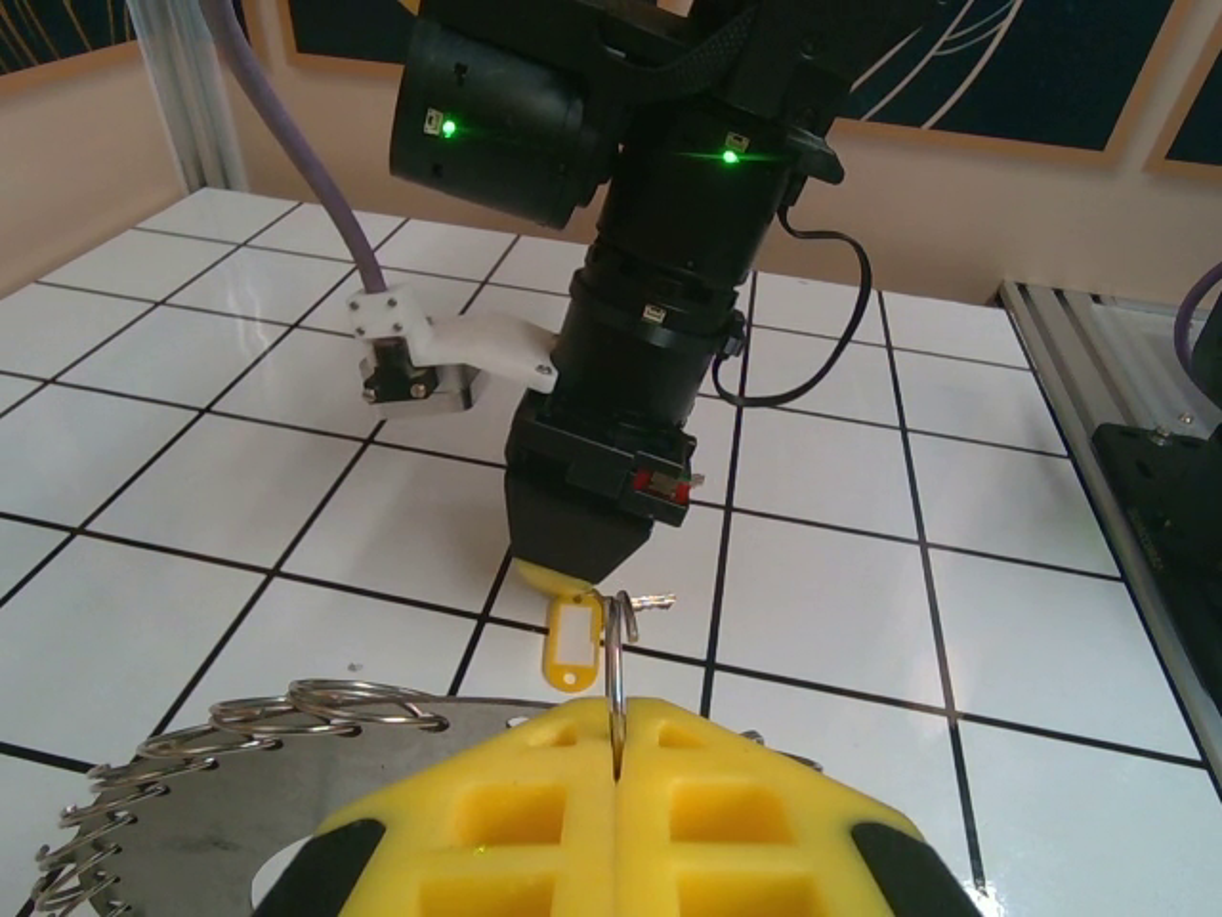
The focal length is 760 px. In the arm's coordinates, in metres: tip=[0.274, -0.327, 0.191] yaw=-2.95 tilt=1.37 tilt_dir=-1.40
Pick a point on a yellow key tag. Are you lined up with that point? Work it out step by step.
Yellow key tag: at (568, 640)
Going straight down, the gripper lands: below the image
Offset right in the image ≈ -0.009 m
Offset up in the image ≈ 0.154 m
Image right, in the arm's axes = (cos(yaw), sin(yaw)) = (cos(-2.95), sin(-2.95)) = (-0.982, -0.190)
Image up, in the arm's axes = (-sin(yaw), cos(yaw)) = (0.190, -0.982)
Move = offset right × image right + offset up × image up = -0.009 × (-0.982, -0.190) + 0.154 × (0.190, -0.982) = (0.038, -0.150) m
Goal = tip + move = (0.274, -0.327) + (0.038, -0.150) = (0.312, -0.477) m
Distance to move = √(0.038² + (-0.150)²) = 0.155 m
Lined up (within 0.02 m)? 0.155 ≥ 0.02, so no
